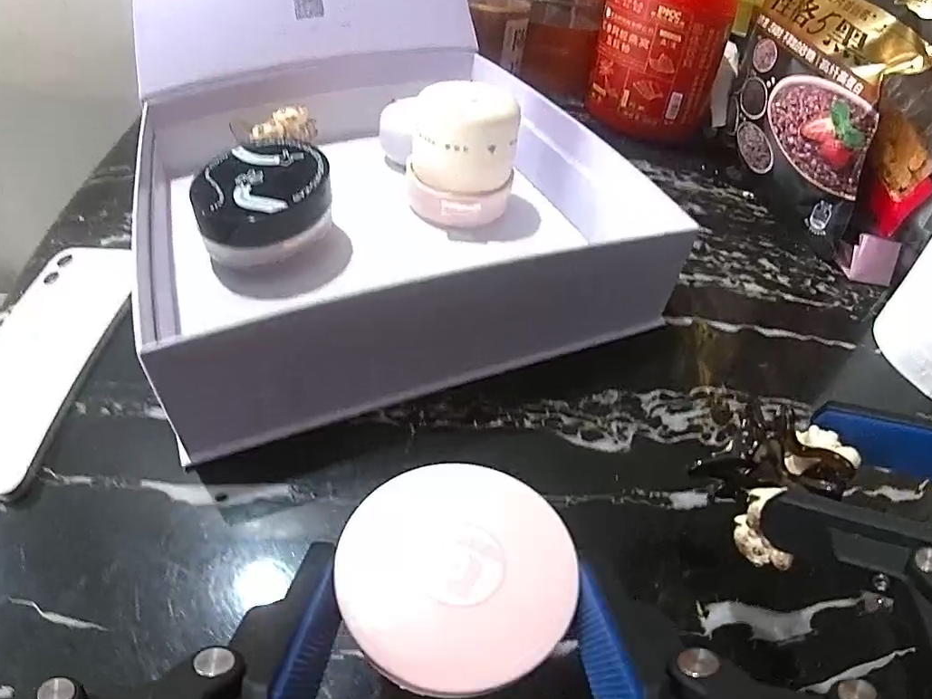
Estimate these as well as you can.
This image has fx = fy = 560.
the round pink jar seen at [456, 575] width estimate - 4.9 cm.
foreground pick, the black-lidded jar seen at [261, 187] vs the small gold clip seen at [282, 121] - The black-lidded jar.
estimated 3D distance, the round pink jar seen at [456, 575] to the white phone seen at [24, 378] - 21.8 cm.
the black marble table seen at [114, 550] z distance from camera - 16.5 cm.
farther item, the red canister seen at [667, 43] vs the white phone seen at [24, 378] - The red canister.
